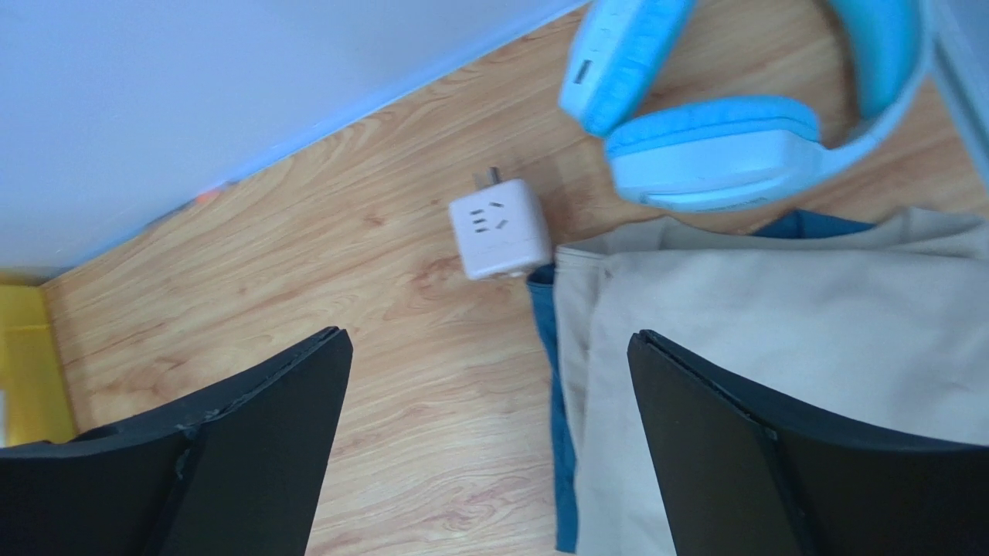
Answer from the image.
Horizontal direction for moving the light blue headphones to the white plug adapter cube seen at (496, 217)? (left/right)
Left.

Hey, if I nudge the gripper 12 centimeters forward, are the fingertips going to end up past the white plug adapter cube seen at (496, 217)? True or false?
False.

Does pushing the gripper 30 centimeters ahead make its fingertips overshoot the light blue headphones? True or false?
True.

